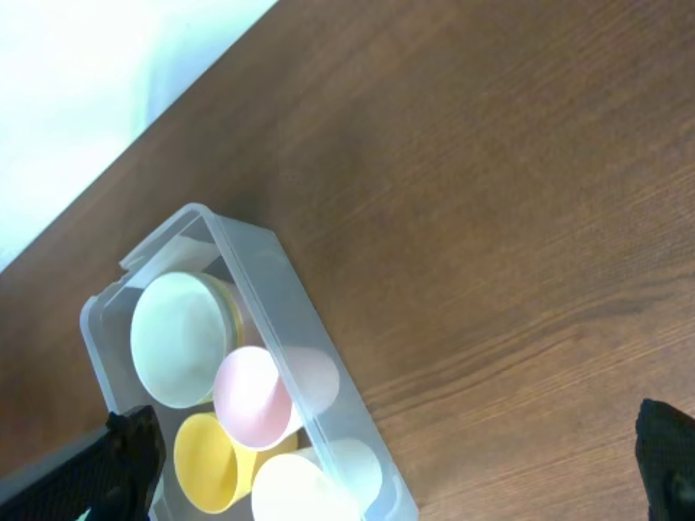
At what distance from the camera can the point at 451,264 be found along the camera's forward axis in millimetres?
379

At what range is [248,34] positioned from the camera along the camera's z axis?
510 millimetres

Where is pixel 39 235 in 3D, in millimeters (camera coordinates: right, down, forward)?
(-430, -36, 694)

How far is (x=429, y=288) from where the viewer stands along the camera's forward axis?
38.8cm

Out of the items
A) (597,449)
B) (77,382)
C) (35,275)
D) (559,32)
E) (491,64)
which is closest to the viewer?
(597,449)

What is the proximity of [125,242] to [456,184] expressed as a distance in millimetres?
421

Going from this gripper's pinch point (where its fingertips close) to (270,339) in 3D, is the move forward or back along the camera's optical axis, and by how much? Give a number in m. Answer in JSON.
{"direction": "forward", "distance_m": 0.255}

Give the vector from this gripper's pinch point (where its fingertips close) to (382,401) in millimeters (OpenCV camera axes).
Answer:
(23, 87, 310)

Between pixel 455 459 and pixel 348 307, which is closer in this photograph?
pixel 455 459

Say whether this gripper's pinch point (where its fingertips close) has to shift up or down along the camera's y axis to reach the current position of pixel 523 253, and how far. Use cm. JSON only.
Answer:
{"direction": "up", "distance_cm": 4.0}

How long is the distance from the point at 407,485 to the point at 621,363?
198mm

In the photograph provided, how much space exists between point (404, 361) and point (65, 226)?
0.520 metres

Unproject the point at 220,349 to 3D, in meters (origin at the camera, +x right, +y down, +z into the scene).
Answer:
(-0.110, 0.078, 0.424)

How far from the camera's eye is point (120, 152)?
24.01 inches

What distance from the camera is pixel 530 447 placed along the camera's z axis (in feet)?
1.113

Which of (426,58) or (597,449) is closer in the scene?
(597,449)

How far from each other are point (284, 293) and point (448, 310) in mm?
142

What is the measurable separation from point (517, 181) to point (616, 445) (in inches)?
7.98

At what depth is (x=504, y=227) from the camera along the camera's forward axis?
0.358 meters

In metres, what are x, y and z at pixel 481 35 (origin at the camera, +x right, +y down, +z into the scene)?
(0.111, -0.185, 0.376)

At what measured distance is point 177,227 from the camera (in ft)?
1.359

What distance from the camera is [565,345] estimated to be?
13.02 inches

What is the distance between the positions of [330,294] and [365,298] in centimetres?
3.7

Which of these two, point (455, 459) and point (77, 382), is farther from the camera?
point (77, 382)

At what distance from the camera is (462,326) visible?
1.218 feet

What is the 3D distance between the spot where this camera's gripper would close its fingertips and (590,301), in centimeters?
28.3

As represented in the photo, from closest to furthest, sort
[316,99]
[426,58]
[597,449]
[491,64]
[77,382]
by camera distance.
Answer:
[597,449], [491,64], [426,58], [316,99], [77,382]
